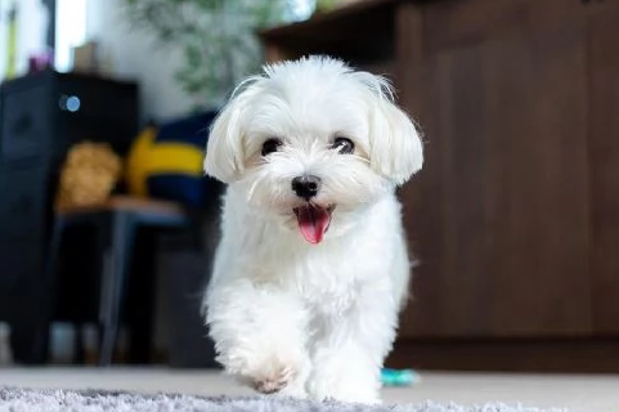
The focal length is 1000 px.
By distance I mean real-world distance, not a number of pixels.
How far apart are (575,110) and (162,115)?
83.2 inches

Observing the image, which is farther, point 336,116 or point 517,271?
point 517,271

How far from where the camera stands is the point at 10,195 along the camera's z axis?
4.03 meters

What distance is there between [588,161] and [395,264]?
97 cm

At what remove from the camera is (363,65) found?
11.7 ft

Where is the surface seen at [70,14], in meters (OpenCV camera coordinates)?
(-1.13, -0.90, 4.69)

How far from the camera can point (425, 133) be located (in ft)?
9.83

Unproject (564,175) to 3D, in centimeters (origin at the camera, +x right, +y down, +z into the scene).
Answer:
(69, -8, 272)

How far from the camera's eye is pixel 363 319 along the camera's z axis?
66.7 inches

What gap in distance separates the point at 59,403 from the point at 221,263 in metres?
0.54

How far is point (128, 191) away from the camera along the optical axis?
154 inches

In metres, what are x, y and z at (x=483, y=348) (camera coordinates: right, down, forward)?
(0.51, 0.42, 2.97)

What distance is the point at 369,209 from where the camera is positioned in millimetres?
1687

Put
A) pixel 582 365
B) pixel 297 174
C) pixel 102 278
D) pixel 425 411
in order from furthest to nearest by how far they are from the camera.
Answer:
pixel 102 278 → pixel 582 365 → pixel 297 174 → pixel 425 411

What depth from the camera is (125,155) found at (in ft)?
13.5

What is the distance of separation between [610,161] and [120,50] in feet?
8.73

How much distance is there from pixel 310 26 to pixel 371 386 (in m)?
1.93

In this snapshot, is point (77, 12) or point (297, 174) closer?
point (297, 174)

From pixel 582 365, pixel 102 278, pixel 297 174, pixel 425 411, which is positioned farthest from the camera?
pixel 102 278

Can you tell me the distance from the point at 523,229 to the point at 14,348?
7.14ft

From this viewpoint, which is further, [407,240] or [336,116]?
[407,240]

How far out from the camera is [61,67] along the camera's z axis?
15.1 ft

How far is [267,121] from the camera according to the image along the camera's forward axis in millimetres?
1636
